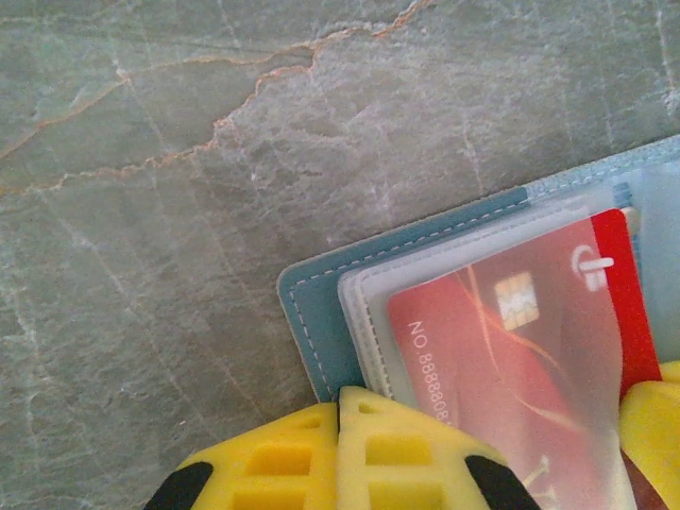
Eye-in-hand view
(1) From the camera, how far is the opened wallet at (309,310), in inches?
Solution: approximately 3.6 inches
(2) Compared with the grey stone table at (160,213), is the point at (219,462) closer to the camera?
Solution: yes
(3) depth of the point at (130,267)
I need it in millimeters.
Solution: approximately 86 millimeters
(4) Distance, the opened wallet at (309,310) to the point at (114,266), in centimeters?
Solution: approximately 4.1 centimeters
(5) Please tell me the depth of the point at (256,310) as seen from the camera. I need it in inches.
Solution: approximately 3.6 inches
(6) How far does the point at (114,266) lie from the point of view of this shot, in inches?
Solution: approximately 3.3 inches
